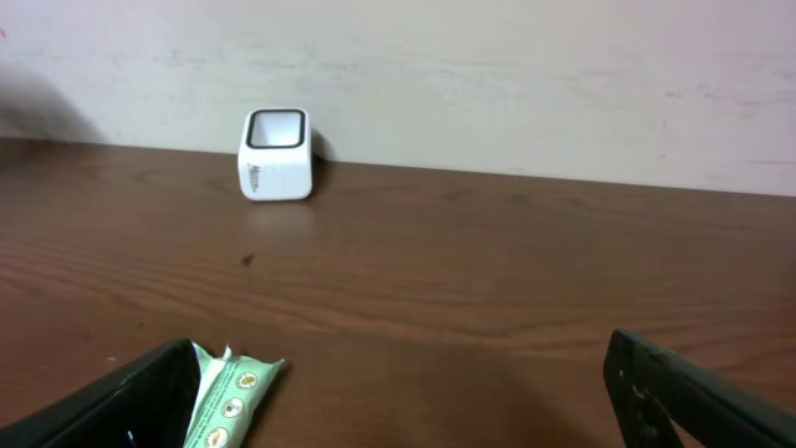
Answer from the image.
Measured against the claw, the long green package lies left.
Only counting the approach direction, the long green package is forward of the fingertip plane by 0.116 m.
